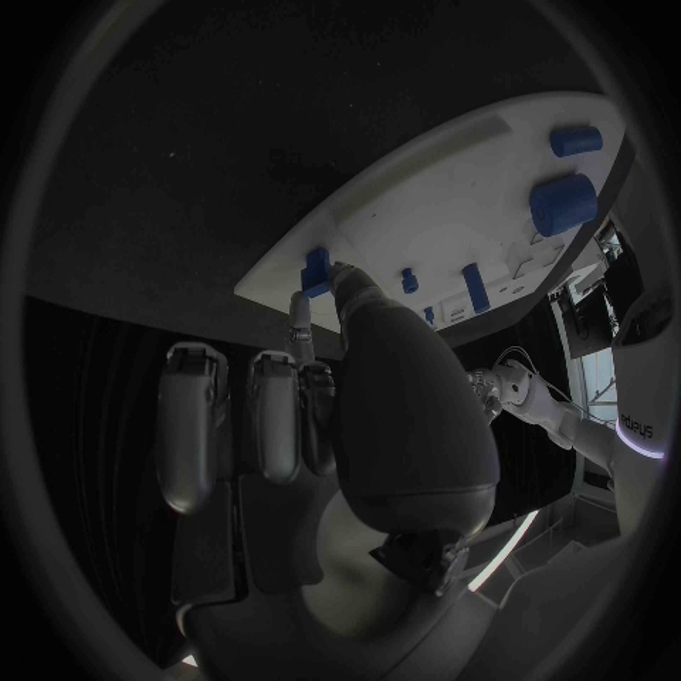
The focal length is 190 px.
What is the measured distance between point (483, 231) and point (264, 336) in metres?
0.290

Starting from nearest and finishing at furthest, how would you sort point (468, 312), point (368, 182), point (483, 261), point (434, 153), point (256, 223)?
1. point (434, 153)
2. point (368, 182)
3. point (256, 223)
4. point (483, 261)
5. point (468, 312)

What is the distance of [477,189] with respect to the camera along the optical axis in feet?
0.271

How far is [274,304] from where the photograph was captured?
0.647 feet

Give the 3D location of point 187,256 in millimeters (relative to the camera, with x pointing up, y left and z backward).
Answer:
(55, 121, -121)

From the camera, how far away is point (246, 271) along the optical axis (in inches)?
6.09

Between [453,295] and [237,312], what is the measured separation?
29.5cm

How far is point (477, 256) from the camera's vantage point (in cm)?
14.2

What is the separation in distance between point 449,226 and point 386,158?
0.190 feet

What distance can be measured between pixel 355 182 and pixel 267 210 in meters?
0.058

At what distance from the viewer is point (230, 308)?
0.199 meters

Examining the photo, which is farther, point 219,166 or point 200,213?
point 200,213

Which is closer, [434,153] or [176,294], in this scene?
[434,153]

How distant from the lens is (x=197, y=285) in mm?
153

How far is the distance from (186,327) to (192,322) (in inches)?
0.59

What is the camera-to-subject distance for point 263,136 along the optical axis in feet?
0.230

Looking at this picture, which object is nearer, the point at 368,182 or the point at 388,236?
the point at 368,182

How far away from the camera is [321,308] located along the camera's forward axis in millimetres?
222

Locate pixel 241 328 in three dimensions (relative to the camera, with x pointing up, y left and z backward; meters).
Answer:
(0.013, 0.132, -0.245)

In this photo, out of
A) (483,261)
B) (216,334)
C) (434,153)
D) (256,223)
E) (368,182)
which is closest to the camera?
(434,153)

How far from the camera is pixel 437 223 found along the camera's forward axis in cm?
10.8

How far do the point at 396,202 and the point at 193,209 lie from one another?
12.7 cm

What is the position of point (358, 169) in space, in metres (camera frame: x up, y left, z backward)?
(0.081, -0.013, -0.094)
